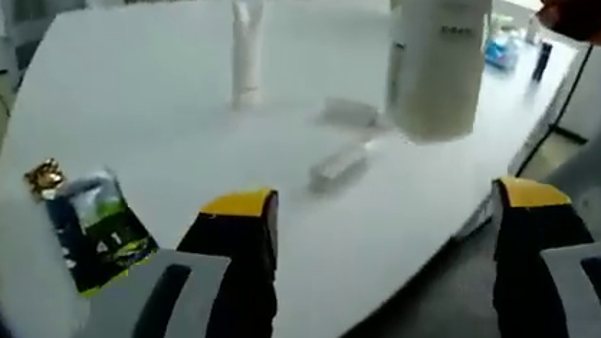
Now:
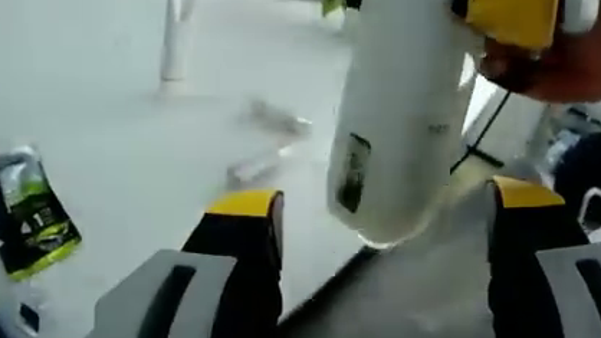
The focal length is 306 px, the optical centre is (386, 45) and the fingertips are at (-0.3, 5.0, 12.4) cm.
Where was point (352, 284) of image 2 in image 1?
[448, 270]
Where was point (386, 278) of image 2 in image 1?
[476, 264]
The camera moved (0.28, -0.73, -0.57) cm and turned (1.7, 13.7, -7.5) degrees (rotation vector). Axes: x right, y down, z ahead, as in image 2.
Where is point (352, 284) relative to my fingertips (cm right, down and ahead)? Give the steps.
Match in image 1: (448, 270)
Lens distortion: too large to triangulate
Estimated depth ≈ 25.0 cm
Right of the camera ≈ -3.6 cm
Down from the camera ≈ 25.3 cm
From the fingertips = (right, down, depth) - fingertips = (-3.6, 25.3, 25.0) - (-0.3, 5.0, 12.4) = (-3.3, 20.3, 12.6) cm
If I closed now, would that point be between the fingertips? no
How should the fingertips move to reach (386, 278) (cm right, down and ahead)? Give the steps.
Match in image 1: (476, 264)
Lens distortion: too large to triangulate
Estimated depth ≈ 26.6 cm
Right of the camera ≈ -0.1 cm
Down from the camera ≈ 25.8 cm
From the fingertips = (right, down, depth) - fingertips = (-0.1, 25.8, 26.6) - (-0.3, 5.0, 12.4) = (0.2, 20.8, 14.2) cm
If I closed now, would that point be between the fingertips? no
